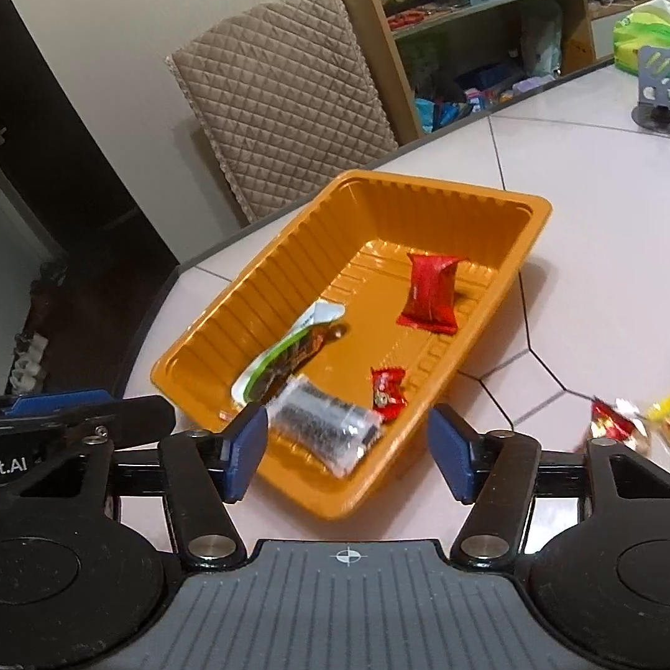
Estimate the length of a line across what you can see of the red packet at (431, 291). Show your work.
Real size ~ 6.2 cm
Opposite edges: (426, 330), (436, 254)
Size in the image = sqrt((436 - 426)**2 + (330 - 254)**2) = 77 px
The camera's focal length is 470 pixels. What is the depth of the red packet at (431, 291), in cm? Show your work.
Depth = focal length * real size / size in the image = 470 * 6.2 / 77 = 37.8 cm
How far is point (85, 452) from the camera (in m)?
0.080
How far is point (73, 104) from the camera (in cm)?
105.3
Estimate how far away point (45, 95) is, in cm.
211.3
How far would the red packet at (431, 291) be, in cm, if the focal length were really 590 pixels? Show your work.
Depth = focal length * real size / size in the image = 590 * 6.2 / 77 = 47.5 cm
